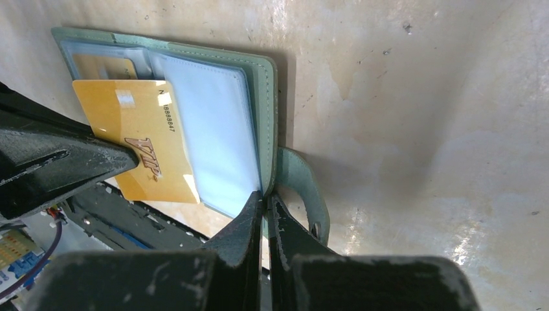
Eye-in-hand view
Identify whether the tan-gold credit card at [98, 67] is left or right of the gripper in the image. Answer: Left.
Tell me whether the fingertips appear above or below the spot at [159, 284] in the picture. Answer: Above.
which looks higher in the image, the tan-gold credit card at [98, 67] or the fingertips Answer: The tan-gold credit card at [98, 67].
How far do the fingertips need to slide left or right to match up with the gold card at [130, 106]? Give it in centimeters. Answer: Left 7.3 centimeters.
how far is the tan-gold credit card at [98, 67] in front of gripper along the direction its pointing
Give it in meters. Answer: 0.058 meters.
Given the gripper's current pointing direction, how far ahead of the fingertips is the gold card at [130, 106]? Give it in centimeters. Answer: 3.7 centimeters.
